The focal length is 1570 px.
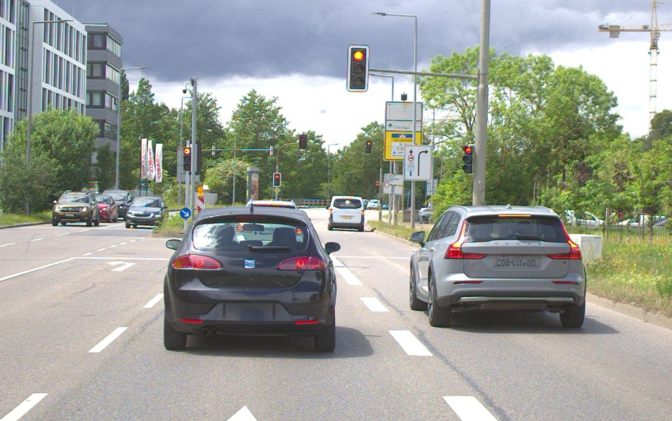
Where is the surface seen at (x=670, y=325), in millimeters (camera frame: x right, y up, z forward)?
(4163, -1423, 19599)

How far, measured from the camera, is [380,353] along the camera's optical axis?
15977 millimetres

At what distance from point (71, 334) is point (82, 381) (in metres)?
4.37

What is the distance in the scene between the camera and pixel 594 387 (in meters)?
13.2

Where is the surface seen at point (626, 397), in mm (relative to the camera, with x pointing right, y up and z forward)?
(2301, -1471, 12496)

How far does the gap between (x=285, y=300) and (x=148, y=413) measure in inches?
144

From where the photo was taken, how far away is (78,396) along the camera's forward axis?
1209cm

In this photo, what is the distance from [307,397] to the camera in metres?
12.3

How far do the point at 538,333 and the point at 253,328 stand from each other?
4882 millimetres

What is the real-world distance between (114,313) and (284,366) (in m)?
6.19

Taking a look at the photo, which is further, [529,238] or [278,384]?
[529,238]

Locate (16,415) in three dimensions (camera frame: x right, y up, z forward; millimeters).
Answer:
(-2239, -1428, 10999)

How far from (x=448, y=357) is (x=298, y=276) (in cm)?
181

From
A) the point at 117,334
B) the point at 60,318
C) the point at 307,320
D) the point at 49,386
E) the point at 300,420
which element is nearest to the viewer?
the point at 300,420

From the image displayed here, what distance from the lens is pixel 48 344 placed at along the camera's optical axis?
16352mm

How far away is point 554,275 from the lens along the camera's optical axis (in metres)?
18.1

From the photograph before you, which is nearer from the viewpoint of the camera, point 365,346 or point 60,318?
point 365,346

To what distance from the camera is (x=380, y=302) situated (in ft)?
78.7

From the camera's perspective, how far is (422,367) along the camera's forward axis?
48.2ft

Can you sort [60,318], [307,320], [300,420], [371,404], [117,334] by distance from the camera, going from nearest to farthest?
[300,420] → [371,404] → [307,320] → [117,334] → [60,318]

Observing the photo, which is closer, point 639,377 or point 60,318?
point 639,377

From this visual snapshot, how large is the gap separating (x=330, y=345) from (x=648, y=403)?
4079 millimetres

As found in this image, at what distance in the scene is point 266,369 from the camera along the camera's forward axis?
1427 cm
